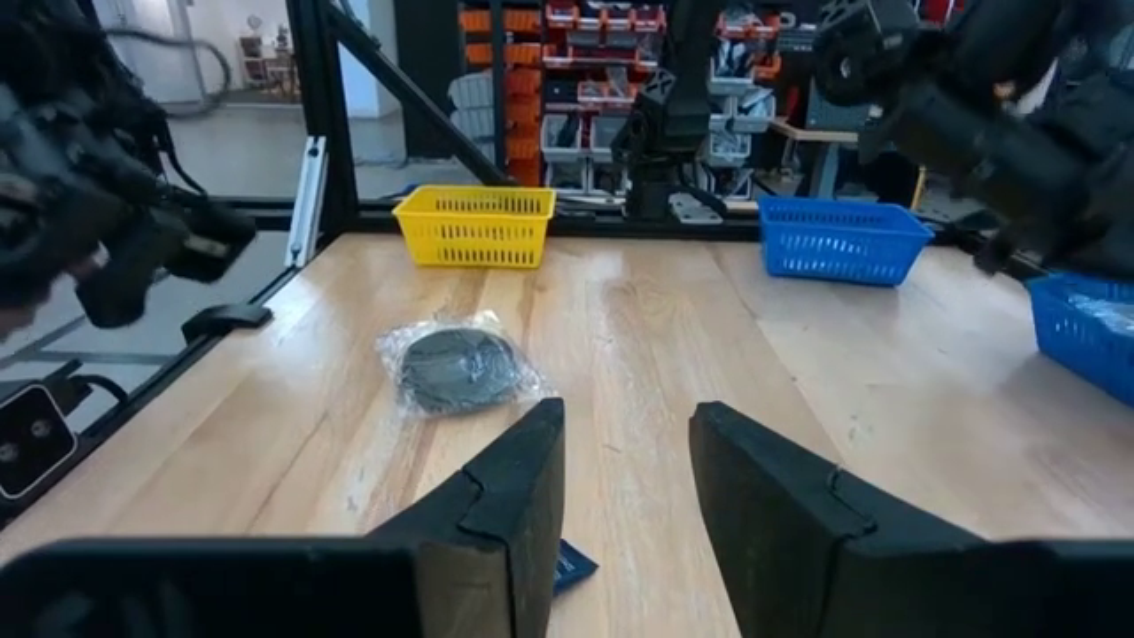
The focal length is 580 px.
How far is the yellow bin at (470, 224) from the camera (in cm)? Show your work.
True size ≈ 14.1 cm
Opposite edges: (399, 224), (546, 228)
Apparent size = √((546 − 399)² + (228 − 224)²) = 147 px
Depth = focal length × true size ÷ apparent size = 580 × 14.1 ÷ 147 = 55.6 cm
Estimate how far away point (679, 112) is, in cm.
59.1
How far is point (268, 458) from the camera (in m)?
0.317
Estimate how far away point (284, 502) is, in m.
0.288
